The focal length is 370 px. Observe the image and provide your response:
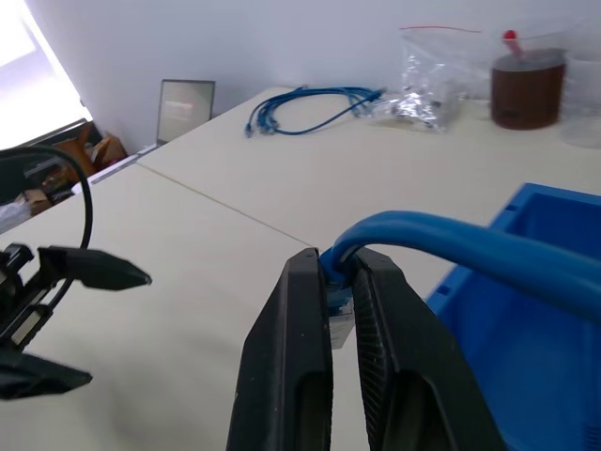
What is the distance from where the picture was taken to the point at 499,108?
0.498 m

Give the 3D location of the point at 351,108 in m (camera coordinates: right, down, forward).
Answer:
(0.100, -0.206, 0.655)

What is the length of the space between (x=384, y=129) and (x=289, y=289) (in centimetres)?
55.5

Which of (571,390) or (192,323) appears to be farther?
(192,323)

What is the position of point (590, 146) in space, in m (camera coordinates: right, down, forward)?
(0.339, -0.091, 0.420)

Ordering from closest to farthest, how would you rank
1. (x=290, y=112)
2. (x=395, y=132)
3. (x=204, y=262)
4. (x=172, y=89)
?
(x=204, y=262), (x=395, y=132), (x=290, y=112), (x=172, y=89)

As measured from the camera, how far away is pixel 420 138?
53.6 centimetres

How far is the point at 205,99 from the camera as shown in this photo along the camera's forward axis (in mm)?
1034

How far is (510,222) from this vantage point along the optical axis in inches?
9.15

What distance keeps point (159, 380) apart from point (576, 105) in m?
0.551

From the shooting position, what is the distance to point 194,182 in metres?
0.609

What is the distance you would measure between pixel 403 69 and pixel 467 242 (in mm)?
685

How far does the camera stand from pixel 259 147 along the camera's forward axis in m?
0.656

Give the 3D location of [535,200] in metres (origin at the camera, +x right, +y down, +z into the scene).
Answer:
(0.165, -0.017, 0.251)

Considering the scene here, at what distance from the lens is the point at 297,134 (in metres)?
0.654

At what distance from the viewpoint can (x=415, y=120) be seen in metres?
0.565

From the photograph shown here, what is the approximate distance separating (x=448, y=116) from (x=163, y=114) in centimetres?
96.4

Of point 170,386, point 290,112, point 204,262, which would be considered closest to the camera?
point 170,386

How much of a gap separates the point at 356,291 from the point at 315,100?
744mm

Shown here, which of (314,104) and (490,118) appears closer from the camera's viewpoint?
(490,118)

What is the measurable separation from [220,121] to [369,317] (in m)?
0.819

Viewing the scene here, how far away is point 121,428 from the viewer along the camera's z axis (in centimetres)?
27.4

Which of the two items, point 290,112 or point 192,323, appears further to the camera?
point 290,112
